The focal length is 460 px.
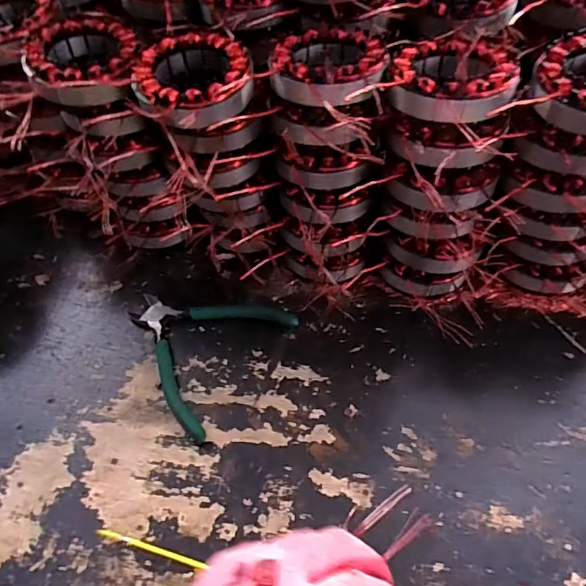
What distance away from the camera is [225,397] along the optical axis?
14.73 inches

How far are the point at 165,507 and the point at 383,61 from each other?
353mm

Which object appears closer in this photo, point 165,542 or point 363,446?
point 165,542

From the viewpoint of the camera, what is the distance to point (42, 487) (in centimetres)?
33.4

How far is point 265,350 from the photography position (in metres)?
0.400

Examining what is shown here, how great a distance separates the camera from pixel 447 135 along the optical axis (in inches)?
12.47

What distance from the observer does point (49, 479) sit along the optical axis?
337 mm

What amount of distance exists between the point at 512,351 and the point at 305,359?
175 millimetres

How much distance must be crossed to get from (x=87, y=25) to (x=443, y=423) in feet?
1.387

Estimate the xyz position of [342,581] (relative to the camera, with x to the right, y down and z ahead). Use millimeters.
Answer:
(24, 139, 221)

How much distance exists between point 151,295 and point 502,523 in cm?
34.0

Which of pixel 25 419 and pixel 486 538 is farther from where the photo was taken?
pixel 25 419

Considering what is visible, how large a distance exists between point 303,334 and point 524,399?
0.186 metres

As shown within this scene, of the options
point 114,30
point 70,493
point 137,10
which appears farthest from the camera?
point 137,10

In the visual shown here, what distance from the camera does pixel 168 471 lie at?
13.31 inches

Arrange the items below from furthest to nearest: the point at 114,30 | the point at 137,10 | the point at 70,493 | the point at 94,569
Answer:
1. the point at 137,10
2. the point at 114,30
3. the point at 70,493
4. the point at 94,569

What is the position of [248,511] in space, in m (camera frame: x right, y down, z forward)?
(-0.031, 0.152, 0.319)

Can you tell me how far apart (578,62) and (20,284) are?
1.665 ft

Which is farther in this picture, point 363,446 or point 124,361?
point 124,361

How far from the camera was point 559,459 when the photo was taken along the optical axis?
1.094ft

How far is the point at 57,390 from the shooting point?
38.3 cm

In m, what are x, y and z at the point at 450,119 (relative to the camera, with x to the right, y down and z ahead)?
(0.103, -0.114, 0.300)

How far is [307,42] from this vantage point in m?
0.358
